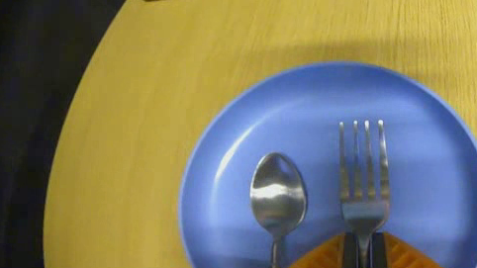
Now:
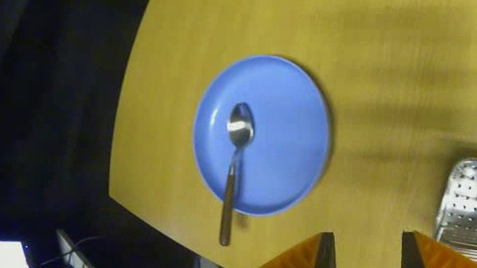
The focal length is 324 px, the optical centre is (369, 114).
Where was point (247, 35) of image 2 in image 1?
[274, 44]
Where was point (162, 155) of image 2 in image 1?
[120, 240]
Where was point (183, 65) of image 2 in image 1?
[158, 96]
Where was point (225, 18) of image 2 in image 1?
[232, 26]
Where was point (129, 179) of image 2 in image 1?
out of view
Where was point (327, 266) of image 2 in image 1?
on the gripper
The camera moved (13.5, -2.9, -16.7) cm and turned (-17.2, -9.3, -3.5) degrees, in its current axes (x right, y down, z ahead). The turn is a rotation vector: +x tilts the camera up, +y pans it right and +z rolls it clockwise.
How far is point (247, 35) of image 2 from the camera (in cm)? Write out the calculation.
In image 1: (274, 44)
Lens distortion: too large to triangulate
Depth ≈ 42.1 cm
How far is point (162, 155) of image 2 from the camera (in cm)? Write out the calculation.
In image 1: (120, 240)
Lens distortion: too large to triangulate
Depth ≈ 44.7 cm
